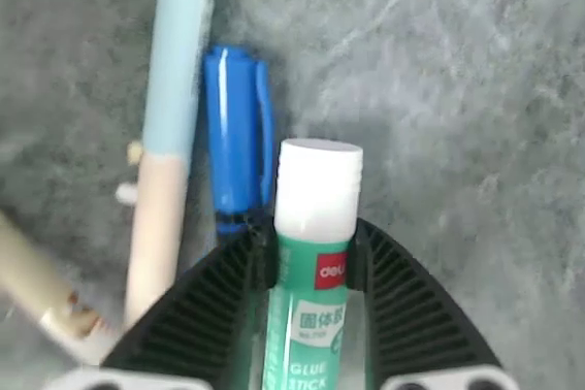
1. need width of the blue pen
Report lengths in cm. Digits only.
1.6
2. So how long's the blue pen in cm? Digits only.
4.2
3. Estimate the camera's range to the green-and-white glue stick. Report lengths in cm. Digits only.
11.3
